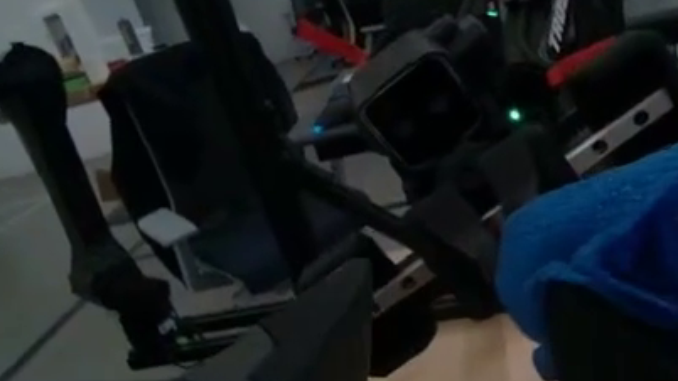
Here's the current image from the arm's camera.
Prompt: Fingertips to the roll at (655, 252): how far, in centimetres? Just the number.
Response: 3.9

